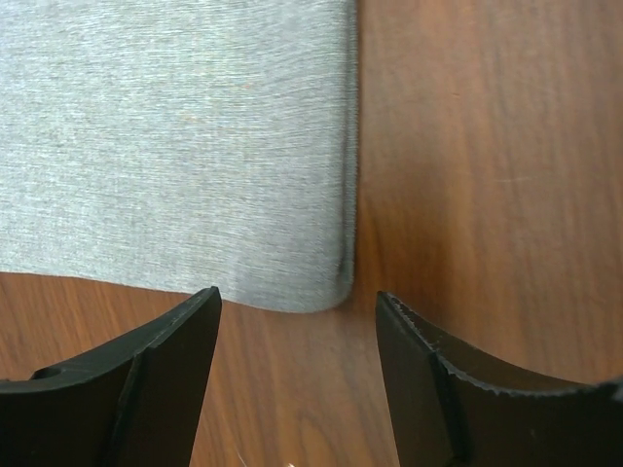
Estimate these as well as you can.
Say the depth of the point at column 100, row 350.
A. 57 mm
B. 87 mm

B

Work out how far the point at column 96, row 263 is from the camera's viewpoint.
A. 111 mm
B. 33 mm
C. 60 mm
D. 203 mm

D

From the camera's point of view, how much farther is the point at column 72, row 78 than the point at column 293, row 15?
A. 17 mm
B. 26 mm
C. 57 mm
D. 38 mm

D

